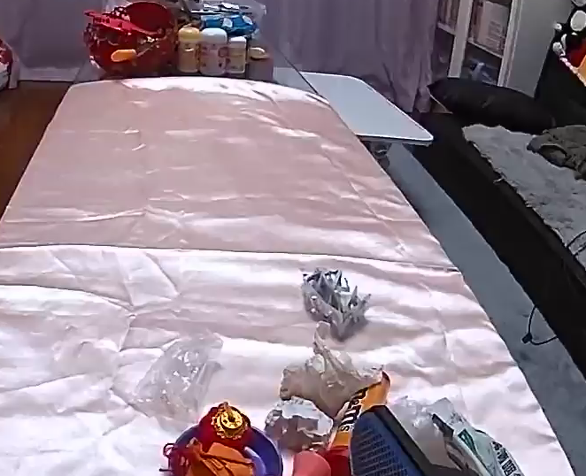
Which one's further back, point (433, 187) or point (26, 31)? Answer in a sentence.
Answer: Point (26, 31), it's more distant.
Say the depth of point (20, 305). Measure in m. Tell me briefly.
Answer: About 0.45 m from the camera.
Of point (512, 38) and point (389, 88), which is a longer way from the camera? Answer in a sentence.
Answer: That would be point (389, 88).
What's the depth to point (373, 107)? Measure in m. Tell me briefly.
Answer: 1.59 m or so.
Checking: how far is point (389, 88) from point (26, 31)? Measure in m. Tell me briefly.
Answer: Approximately 1.77 m.
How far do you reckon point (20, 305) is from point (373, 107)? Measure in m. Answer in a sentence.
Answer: The distance is about 1.32 m.
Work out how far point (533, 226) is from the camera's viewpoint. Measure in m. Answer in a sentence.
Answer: I'd estimate 1.31 m.
